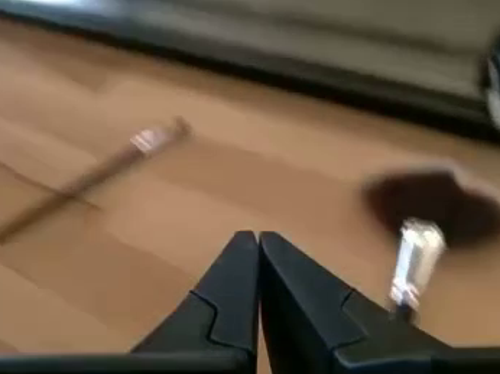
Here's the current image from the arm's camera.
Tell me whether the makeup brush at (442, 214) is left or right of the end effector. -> right
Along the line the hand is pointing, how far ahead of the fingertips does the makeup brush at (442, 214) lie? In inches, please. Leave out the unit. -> 4.7
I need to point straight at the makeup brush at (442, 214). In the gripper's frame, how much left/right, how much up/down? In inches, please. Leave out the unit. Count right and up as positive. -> [4.0, -1.8]
